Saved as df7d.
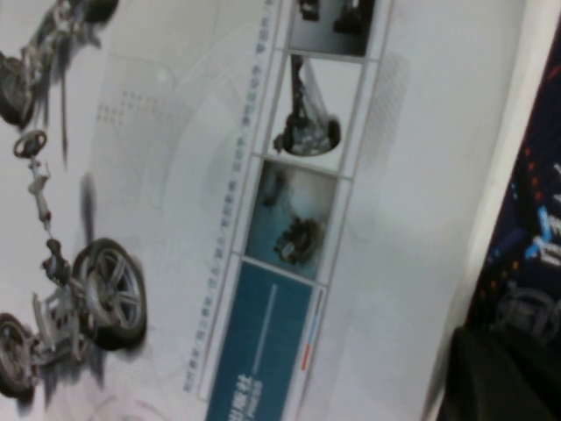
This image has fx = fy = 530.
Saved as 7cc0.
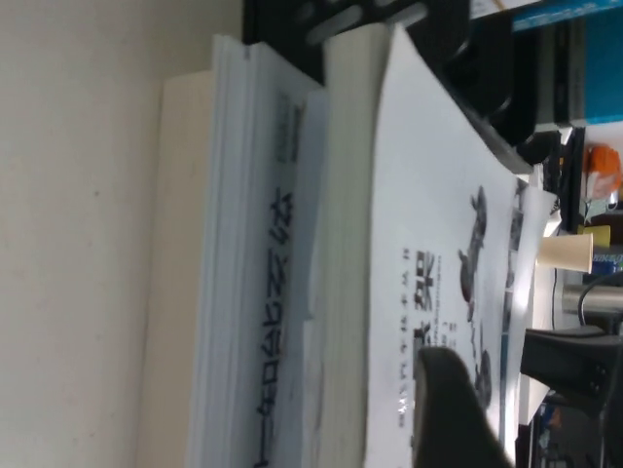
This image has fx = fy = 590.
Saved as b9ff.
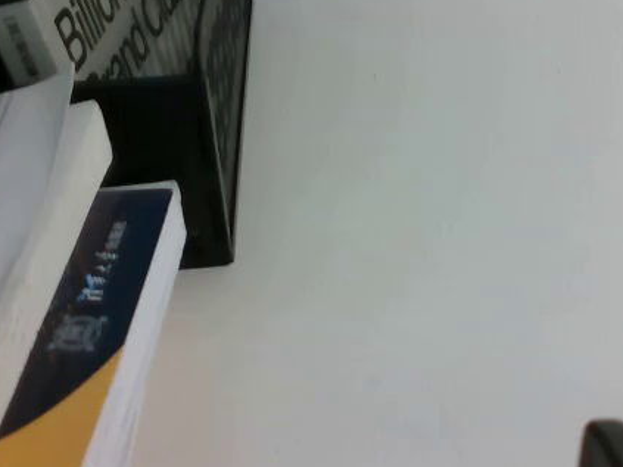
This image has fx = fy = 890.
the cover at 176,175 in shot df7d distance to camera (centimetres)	15.9
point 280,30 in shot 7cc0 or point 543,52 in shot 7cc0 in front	point 280,30 in shot 7cc0
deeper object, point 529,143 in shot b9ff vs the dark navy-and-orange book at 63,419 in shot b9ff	point 529,143 in shot b9ff
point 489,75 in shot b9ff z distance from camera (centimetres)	48.7
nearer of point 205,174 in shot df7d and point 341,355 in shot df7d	point 341,355 in shot df7d
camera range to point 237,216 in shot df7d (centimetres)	14.8
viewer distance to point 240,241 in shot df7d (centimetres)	14.8
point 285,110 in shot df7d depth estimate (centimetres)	14.1
